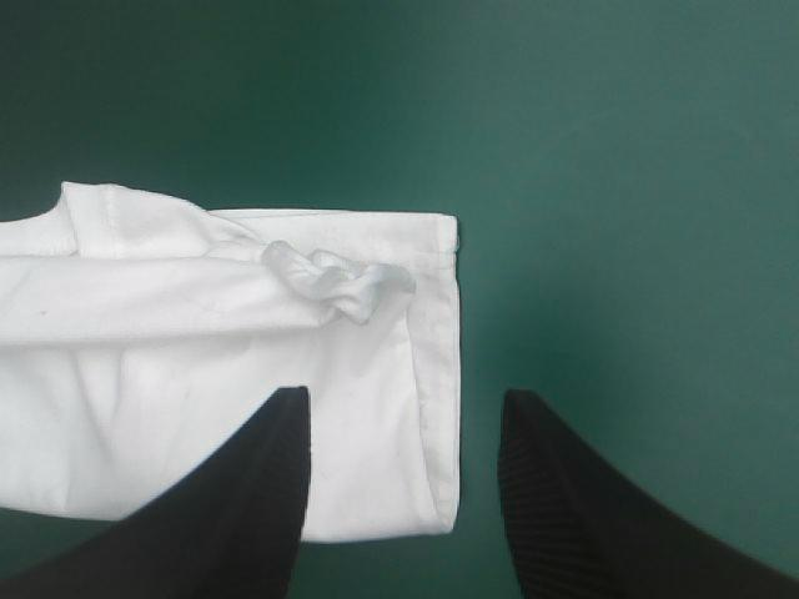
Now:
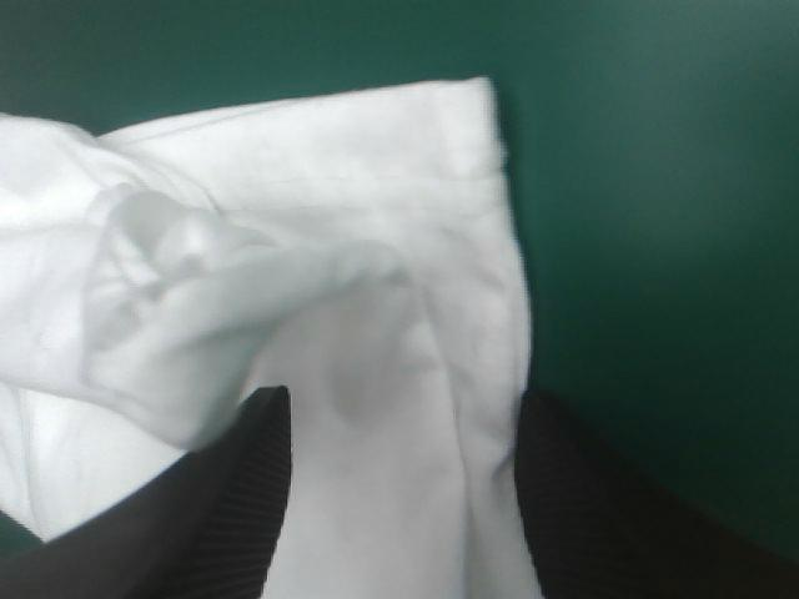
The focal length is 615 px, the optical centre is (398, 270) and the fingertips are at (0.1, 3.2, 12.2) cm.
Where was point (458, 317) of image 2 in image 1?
[423, 316]
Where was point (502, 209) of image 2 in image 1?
[454, 268]
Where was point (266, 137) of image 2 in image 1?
[335, 226]
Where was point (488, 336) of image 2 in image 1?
[440, 322]
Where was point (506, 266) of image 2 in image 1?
[452, 291]
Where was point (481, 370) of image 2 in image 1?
[435, 338]
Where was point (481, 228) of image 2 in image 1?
[446, 274]
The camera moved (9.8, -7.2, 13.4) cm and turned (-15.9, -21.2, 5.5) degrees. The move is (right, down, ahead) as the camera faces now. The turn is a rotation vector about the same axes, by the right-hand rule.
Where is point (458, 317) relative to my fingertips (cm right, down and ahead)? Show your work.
In image 1: (423, 316)
Lens distortion: small
Without the rotation = (423, 316) rotated by (15.9, 21.2, -5.5) degrees = (666, 123)
Disparity in x = 666 - 458 = 208 px
Pixels from centre = 666 - 398 = 268 px
Depth = (focal length · move right - pixels from centre · move ahead) / disparity = (615 · 9.8 - 268 · 13.4) / 208 = (6027 - 3591.2) / 208 = 2435.8 / 208 = 11.7 cm
Right of the camera = (x - centre x) · depth / focal length = (458 - 398) · 11.7 / 615 = 1.1 cm
Down from the camera = (y - centre y) · depth / focal length = (317 - 270) · 11.7 / 615 = 0.9 cm
Offset = (right, down, depth) - fingertips = (1.1, 0.9, 11.7) - (0.1, 3.2, 12.2) = (1.0, -2.3, -0.5) cm
Between the fingers? no
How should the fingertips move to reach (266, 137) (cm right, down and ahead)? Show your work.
In image 1: (335, 226)
Lens distortion: small
Without the rotation = (335, 226) rotated by (15.9, 21.2, -5.5) degrees = (558, 35)
Disparity in x = 558 - 266 = 292 px
Pixels from centre = 558 - 398 = 160 px
Depth = (focal length · move right - pixels from centre · move ahead) / disparity = (615 · 9.8 - 160 · 13.4) / 292 = (6027 - 2144) / 292 = 3883 / 292 = 13.3 cm
Right of the camera = (x - centre x) · depth / focal length = (266 - 398) · 13.3 / 615 = -2.9 cm
Down from the camera = (y - centre y) · depth / focal length = (137 - 270) · 13.3 / 615 = -2.9 cm
Offset = (right, down, depth) - fingertips = (-2.9, -2.9, 13.3) - (0.1, 3.2, 12.2) = (-3.0, -6.1, 1.1) cm
Between the fingers? no
